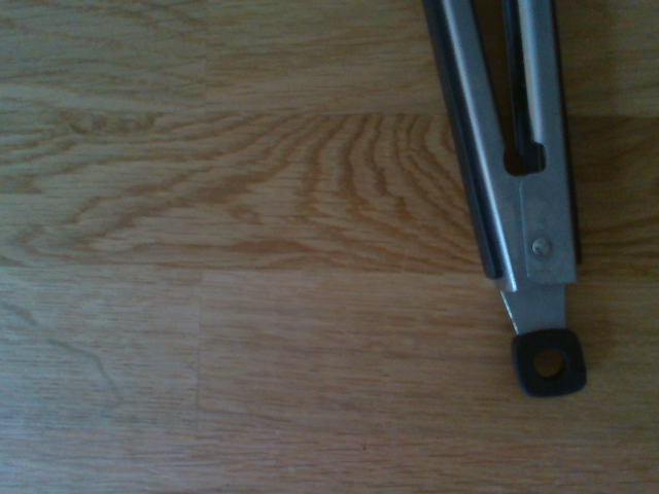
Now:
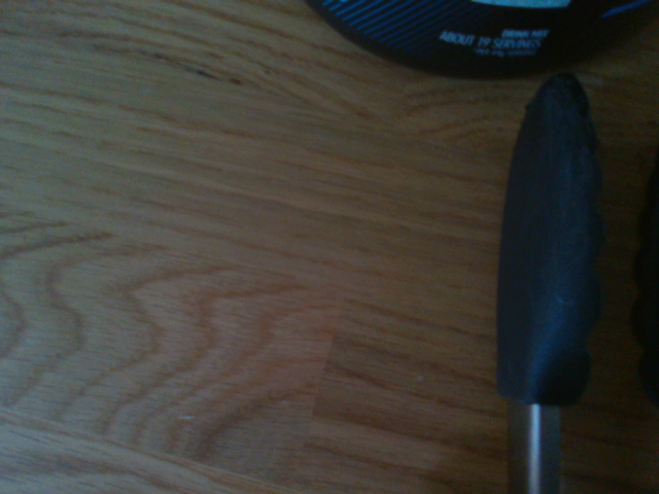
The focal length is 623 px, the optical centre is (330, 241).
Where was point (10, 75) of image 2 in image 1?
out of view
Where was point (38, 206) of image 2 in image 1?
out of view
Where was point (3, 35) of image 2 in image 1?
out of view
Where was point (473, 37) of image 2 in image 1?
out of view
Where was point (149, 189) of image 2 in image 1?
out of view
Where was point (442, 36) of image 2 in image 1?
out of view
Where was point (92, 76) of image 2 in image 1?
out of view
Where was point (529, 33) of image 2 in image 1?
out of view
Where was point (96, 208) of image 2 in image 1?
out of view
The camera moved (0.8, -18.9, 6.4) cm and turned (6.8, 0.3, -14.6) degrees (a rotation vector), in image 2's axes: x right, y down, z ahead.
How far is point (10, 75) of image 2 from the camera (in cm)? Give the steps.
In image 1: out of view, so can't triangulate
Estimated depth ≈ 18.0 cm
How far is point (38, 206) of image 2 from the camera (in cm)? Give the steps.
In image 1: out of view, so can't triangulate
Estimated depth ≈ 17.3 cm
